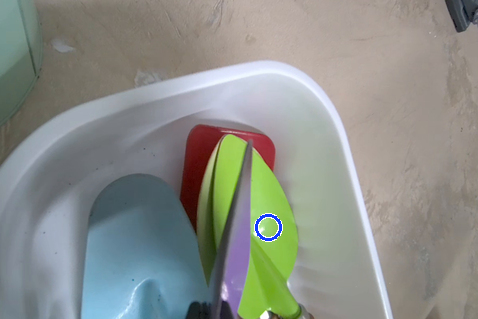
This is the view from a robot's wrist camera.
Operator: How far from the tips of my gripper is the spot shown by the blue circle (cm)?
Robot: 8.0
